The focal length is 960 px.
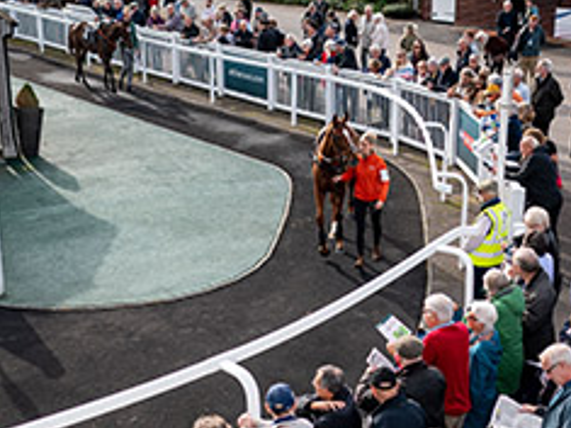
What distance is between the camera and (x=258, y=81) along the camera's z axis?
23.1 m

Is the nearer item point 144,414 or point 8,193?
point 144,414

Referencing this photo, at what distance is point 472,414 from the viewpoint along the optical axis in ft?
26.0

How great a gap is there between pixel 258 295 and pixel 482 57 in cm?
1108

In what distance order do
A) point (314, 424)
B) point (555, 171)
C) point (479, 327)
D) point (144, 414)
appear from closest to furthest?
point (314, 424)
point (479, 327)
point (144, 414)
point (555, 171)

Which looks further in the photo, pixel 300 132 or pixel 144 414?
pixel 300 132

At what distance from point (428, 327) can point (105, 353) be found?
4760 mm

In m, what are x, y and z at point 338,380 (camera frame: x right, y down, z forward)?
(0.37, 1.17, 6.70)

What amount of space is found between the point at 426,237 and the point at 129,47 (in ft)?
41.7

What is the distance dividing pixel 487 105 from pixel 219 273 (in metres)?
6.36

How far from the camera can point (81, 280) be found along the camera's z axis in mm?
13430

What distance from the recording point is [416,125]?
1933cm

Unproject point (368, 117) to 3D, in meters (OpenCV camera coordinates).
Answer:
(1.72, -1.99, 20.31)

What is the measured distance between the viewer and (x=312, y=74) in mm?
21284

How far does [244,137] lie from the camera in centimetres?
2107

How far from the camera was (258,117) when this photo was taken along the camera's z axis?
22606 millimetres

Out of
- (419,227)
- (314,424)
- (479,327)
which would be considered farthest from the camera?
(419,227)

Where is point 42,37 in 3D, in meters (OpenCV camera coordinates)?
(-7.87, -5.68, 31.44)

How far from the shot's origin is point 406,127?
1963cm

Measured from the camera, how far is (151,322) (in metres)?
12.1

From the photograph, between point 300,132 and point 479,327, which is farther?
point 300,132

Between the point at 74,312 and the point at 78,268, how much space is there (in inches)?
61.4

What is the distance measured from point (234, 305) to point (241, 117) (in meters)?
10.7
